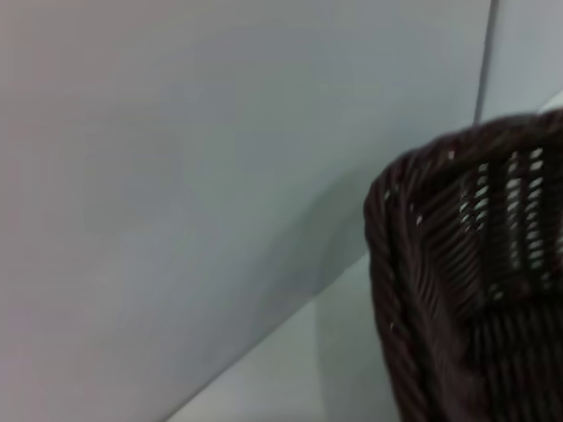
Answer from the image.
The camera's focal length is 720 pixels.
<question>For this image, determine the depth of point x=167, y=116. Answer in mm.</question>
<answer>Approx. 224 mm.</answer>
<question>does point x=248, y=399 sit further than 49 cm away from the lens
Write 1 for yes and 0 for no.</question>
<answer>0</answer>
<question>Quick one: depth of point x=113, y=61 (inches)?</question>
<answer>Approx. 7.8 in.</answer>
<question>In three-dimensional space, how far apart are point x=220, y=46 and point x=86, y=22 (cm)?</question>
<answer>Approx. 4.8 cm.</answer>
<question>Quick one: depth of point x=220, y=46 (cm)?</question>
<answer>Approx. 22.3 cm.</answer>
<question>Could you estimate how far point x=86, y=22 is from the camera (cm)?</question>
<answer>Approx. 18.6 cm.</answer>
